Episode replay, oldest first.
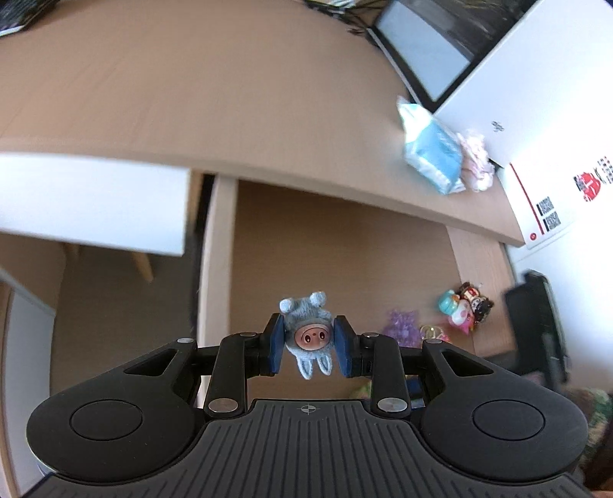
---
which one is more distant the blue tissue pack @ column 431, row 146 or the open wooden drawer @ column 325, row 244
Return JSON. {"result": "open wooden drawer"}
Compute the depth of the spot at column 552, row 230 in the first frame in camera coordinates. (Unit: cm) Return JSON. {"result_cm": 31.9}
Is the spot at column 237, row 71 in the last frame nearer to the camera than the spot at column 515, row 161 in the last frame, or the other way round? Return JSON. {"result": "spot at column 237, row 71 in the last frame"}
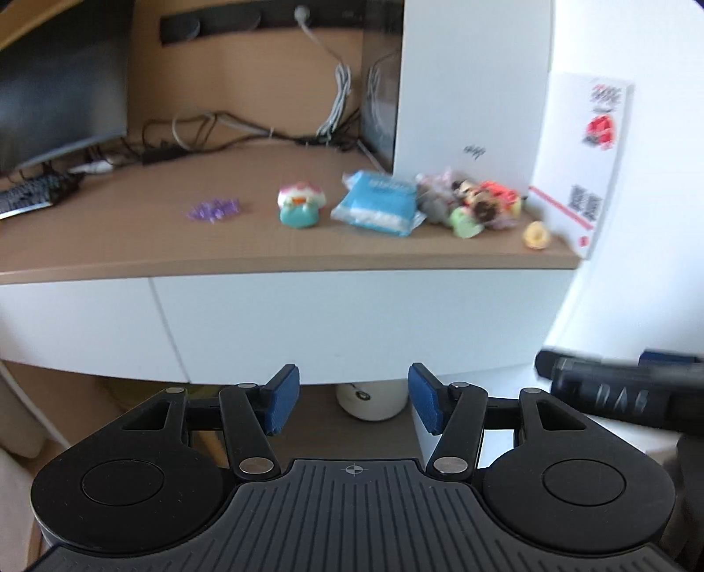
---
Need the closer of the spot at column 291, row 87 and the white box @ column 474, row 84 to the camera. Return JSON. {"result": "white box @ column 474, row 84"}
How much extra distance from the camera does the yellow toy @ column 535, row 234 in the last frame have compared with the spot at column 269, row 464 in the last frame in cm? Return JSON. {"result_cm": 25.7}
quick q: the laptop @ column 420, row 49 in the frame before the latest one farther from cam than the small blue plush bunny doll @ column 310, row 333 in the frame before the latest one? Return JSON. {"result": true}
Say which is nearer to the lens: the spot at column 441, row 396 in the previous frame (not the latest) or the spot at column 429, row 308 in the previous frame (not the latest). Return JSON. {"result": "spot at column 441, row 396 in the previous frame (not the latest)"}
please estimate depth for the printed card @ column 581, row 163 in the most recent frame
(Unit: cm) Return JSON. {"result_cm": 30.3}
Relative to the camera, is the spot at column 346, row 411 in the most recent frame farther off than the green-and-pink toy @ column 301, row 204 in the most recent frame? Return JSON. {"result": true}
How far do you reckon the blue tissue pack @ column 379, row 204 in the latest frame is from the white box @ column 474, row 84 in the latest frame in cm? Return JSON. {"result_cm": 21.2}
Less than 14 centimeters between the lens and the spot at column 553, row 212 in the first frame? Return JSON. {"result": false}
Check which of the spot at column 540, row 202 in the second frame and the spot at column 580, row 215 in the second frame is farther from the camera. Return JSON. {"result": "spot at column 540, row 202 in the second frame"}
